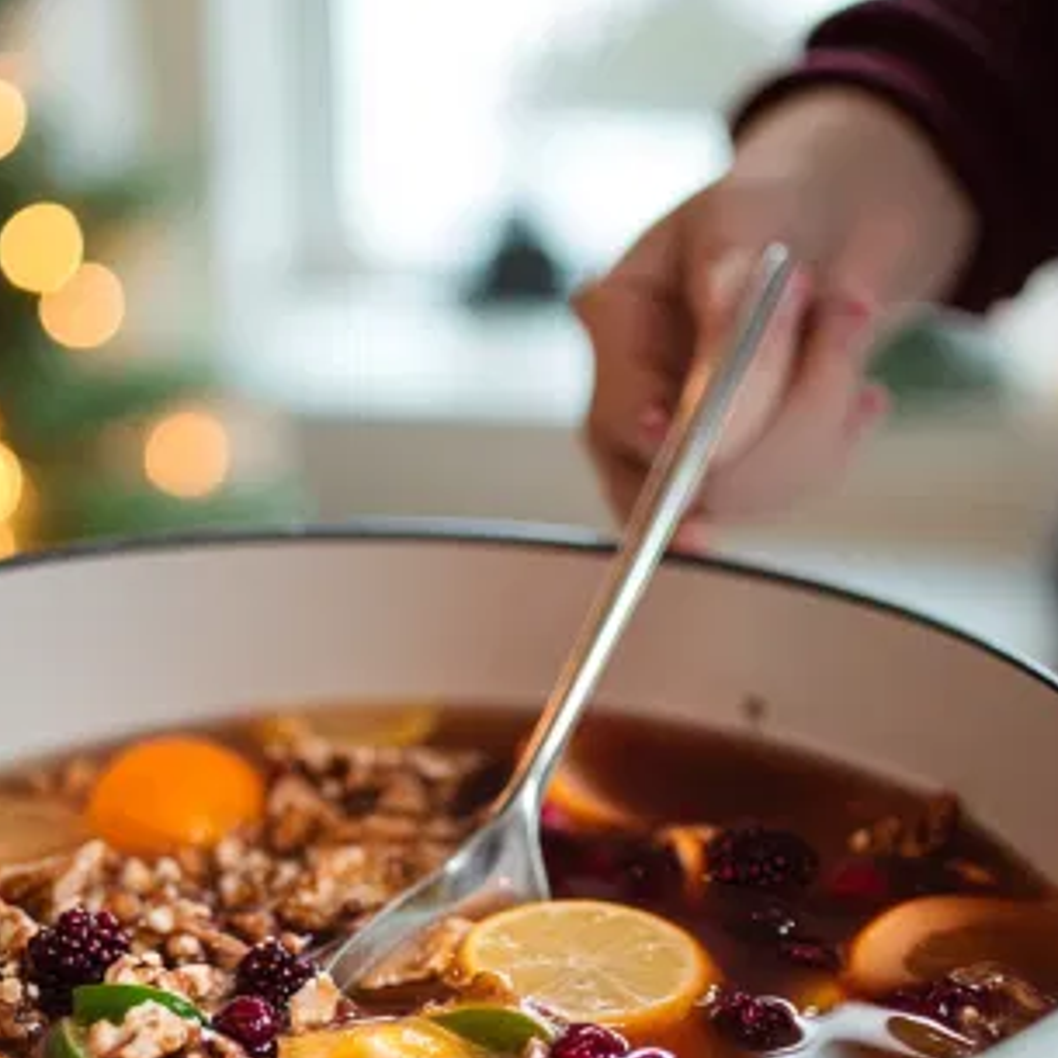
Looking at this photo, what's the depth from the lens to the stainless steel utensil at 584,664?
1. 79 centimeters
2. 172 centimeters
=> 1
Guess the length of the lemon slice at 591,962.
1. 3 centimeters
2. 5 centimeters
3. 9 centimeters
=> 2
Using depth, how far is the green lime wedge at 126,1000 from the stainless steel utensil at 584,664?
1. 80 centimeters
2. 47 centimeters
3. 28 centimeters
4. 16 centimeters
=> 4
